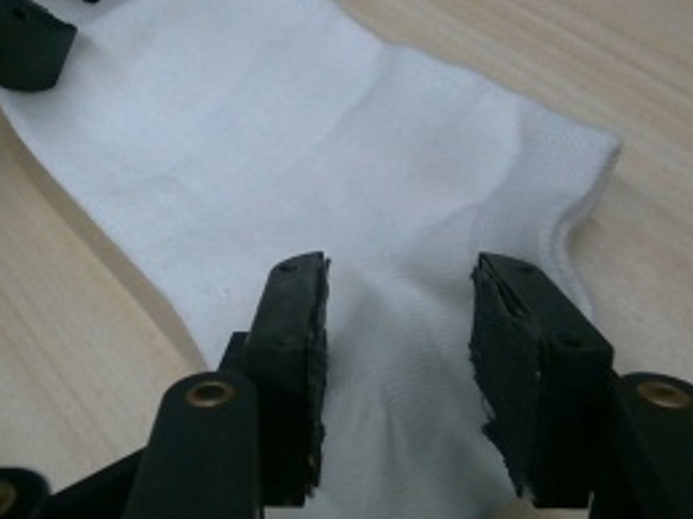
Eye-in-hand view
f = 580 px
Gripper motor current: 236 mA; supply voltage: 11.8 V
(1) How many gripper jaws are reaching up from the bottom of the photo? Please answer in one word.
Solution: Two
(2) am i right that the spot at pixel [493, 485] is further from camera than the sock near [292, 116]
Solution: no
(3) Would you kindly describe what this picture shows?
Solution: A black gripper is held open over a piece of white fabric with a ribbed edge, which is lying on a light wooden surface.
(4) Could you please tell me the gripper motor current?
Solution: The gripper motor current is 236 mA.
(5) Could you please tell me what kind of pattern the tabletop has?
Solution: The tabletop has a light wood-grain pattern.
